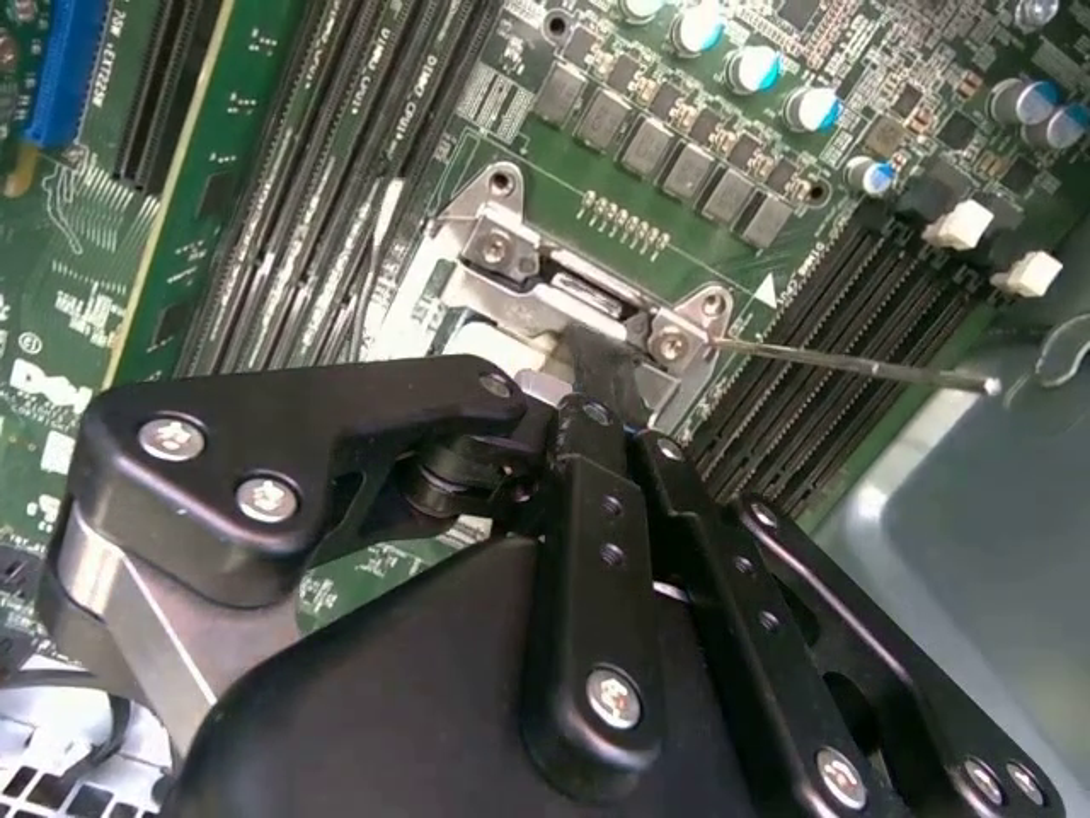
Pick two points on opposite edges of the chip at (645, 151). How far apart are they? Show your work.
Real size ≈ 1.1 cm
Edge pixels: (635, 171), (660, 123)
Size in pixels = √((660 - 635)² + (171 - 123)²) = 54 px
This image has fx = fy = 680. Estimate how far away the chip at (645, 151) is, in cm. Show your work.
Distance = focal length × real size / size in pixels = 680 × 1.1 / 54 = 13.9 cm
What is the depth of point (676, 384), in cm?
16.4
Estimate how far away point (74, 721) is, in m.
0.235
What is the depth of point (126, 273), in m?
0.157
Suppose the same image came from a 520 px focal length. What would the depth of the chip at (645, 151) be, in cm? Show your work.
Distance = focal length × real size / size in pixels = 520 × 1.1 / 54 = 10.6 cm
